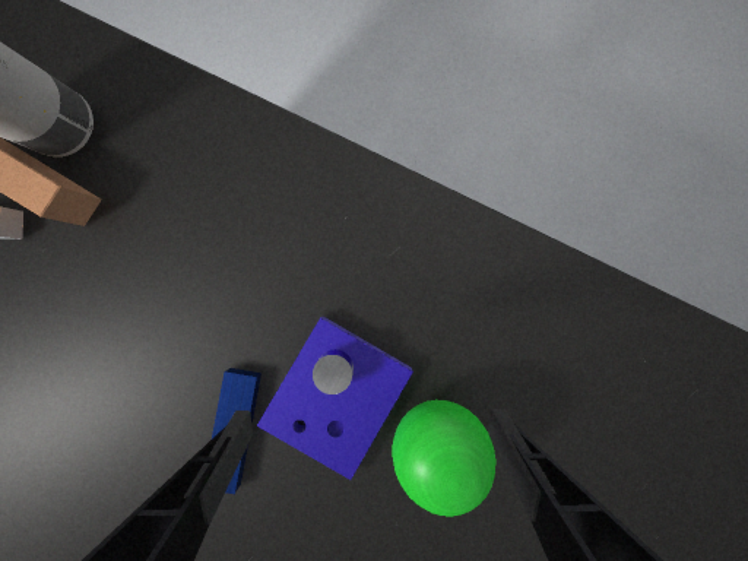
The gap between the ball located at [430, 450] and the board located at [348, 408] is 1.1 centimeters.
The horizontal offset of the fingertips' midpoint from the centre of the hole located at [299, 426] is 6.6 centimeters.
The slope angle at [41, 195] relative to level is 1°.
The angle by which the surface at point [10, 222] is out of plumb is 0°.
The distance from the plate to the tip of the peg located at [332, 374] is 1.7 centimeters.
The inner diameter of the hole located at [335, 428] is 1.2 centimeters.
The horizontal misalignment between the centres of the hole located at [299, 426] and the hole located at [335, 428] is 2.7 centimeters.
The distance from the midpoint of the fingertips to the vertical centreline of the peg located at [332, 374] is 2.5 centimeters.
